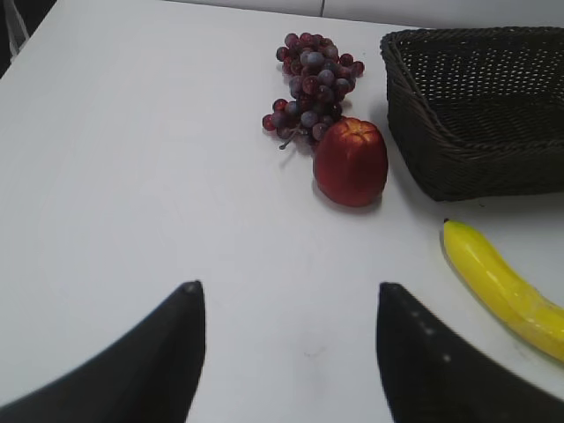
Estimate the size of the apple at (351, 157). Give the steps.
Physical size ≈ 8.8 cm
Edge pixels: (346, 206), (356, 118)
Apparent size = √((356 − 346)² + (206 − 118)²) = 89 px
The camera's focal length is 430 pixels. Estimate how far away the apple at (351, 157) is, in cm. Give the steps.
Distance = focal length × physical size / apparent size = 430 × 8.8 / 89 = 42.5 cm
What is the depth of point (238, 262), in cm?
38.7
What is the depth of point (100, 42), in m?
0.56
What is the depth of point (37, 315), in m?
0.33
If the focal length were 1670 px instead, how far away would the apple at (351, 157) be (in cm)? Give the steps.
Distance = focal length × physical size / apparent size = 1670 × 8.8 / 89 = 165.1 cm
